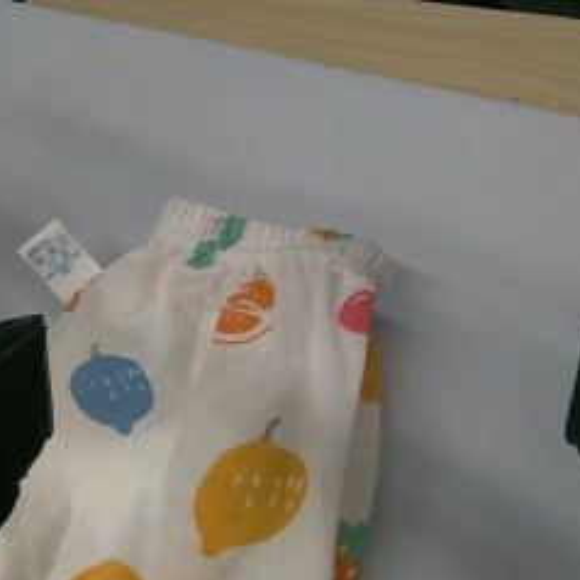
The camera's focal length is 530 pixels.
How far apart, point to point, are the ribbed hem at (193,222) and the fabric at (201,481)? I'd say 9.6 centimetres.
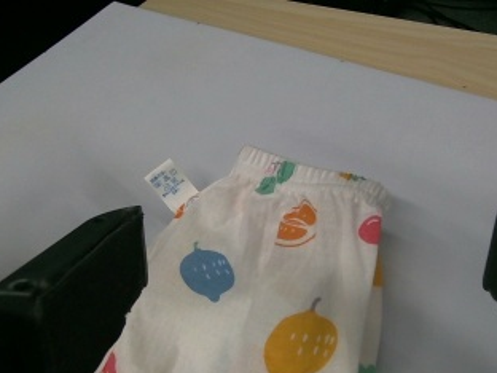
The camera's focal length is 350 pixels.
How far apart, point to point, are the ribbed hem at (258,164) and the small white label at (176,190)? I'd say 5.8 centimetres.
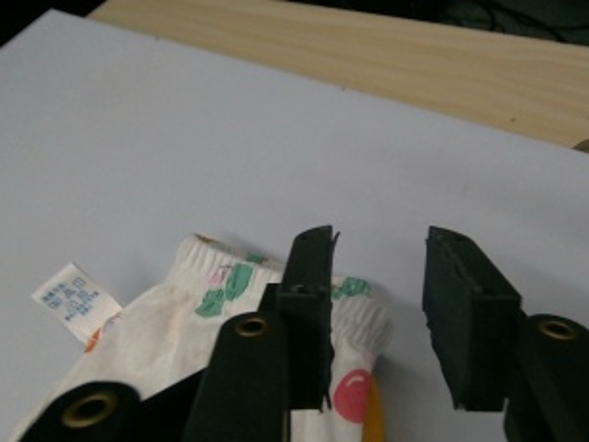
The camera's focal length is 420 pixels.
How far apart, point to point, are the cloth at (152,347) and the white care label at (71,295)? I'd say 4.6 centimetres.
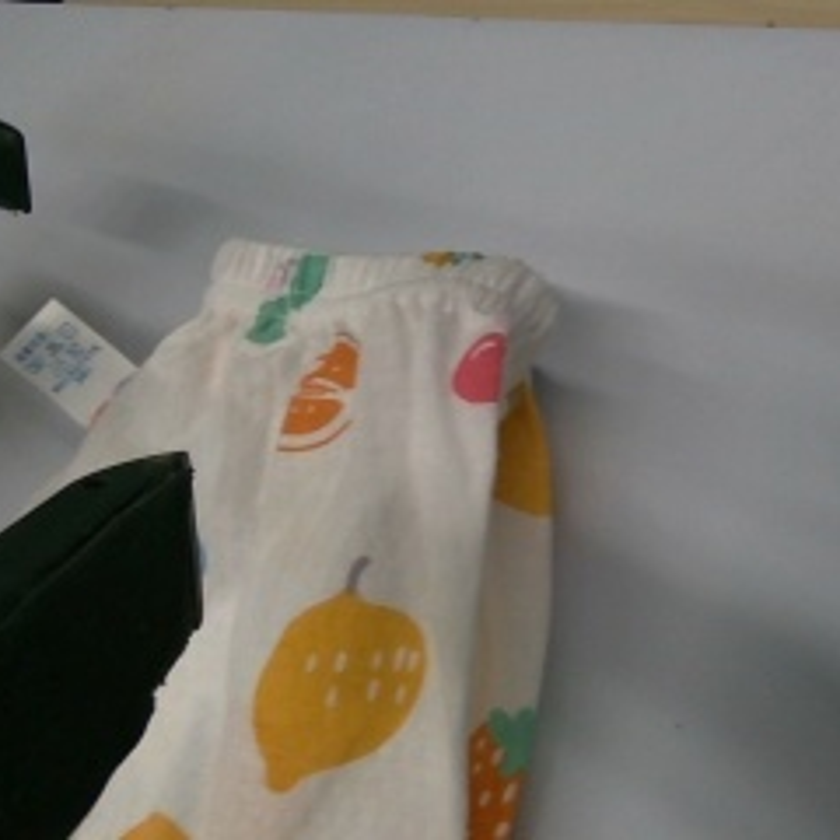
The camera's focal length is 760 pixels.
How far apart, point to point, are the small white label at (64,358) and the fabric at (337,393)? I'd say 9.8 centimetres.
